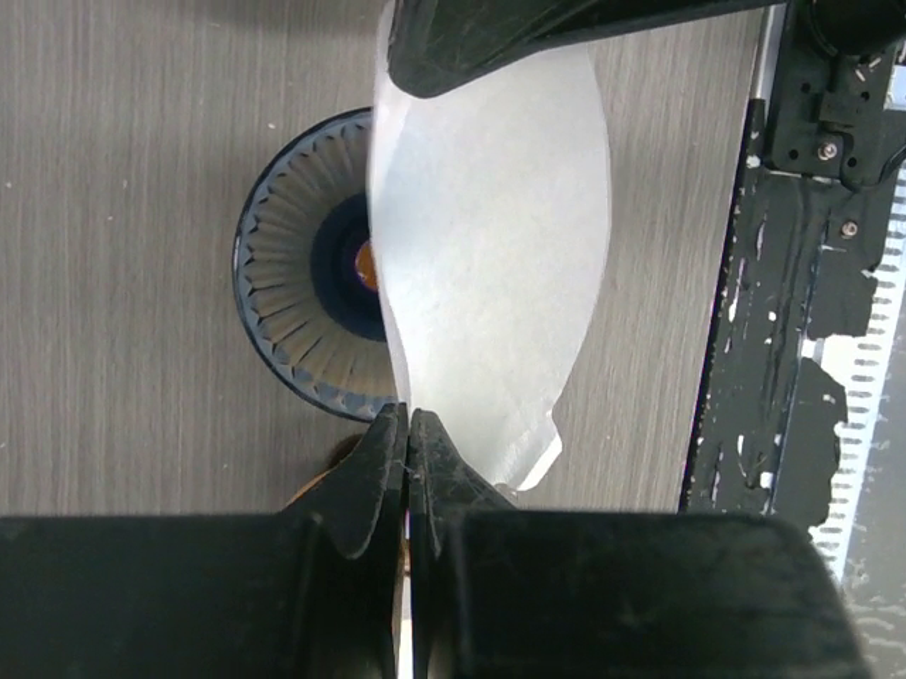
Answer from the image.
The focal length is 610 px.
### Does reaching the white paper coffee filter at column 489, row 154 mean moving the hand left or right?
Right

### Along the approach direction, how far must the gripper still advance to reach the white paper coffee filter?
~0.046 meters

